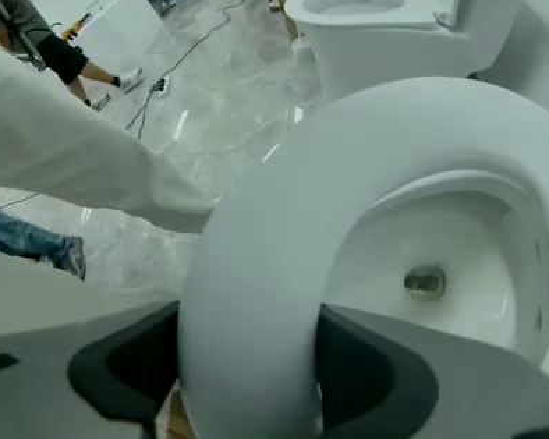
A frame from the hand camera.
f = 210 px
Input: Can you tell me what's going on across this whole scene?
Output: A gripper with dark fingers is at the rim of a white toilet, seen from above. Another white toilet stands behind it on a glossy grey marble-look floor. Parts of people's legs and some dark cables are visible off to the left.
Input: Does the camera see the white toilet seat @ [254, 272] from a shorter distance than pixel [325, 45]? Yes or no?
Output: Yes
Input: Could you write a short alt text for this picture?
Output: A dark-tipped gripper reaches over a white toilet in a showroom-like space with a shiny floor.
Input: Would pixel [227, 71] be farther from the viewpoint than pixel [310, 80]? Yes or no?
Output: Yes
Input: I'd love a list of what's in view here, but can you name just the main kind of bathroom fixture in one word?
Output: Toilet
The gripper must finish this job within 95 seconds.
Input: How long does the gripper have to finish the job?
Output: It has 95 seconds to finish the job.
